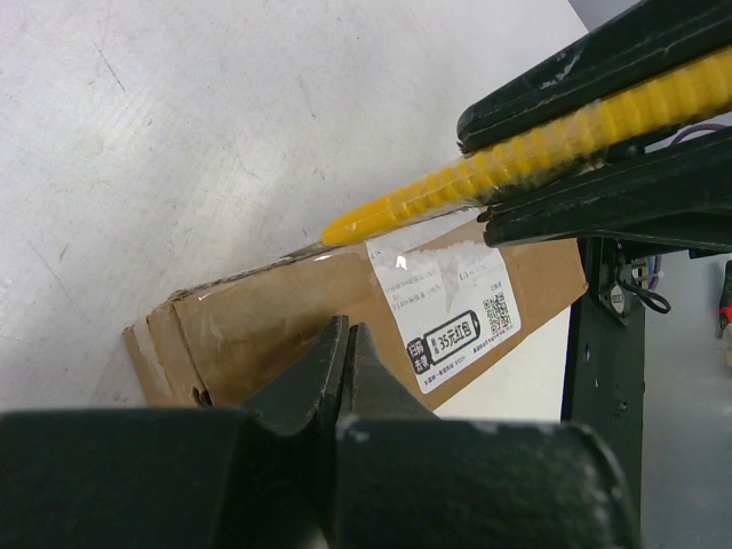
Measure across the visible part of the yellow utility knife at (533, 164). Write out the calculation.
Physical size ≈ 1.1 cm
Edge pixels: (521, 134), (541, 183)
Size in pixels = √((541 - 521)² + (183 - 134)²) = 53 px
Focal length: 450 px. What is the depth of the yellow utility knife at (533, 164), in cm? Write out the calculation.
Depth = focal length × physical size / size in pixels = 450 × 1.1 / 53 = 9.3 cm
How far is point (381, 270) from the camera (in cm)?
17.0
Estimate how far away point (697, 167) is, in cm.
7.9
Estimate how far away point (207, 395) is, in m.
0.129
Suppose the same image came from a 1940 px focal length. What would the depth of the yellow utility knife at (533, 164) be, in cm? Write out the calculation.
Depth = focal length × physical size / size in pixels = 1940 × 1.1 / 53 = 40.3 cm
